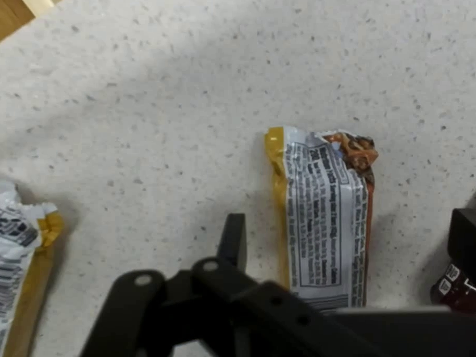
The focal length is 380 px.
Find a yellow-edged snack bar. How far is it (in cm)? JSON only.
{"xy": [328, 219], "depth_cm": 16.4}
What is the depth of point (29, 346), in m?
0.204
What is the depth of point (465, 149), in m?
0.186
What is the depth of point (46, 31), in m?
0.148
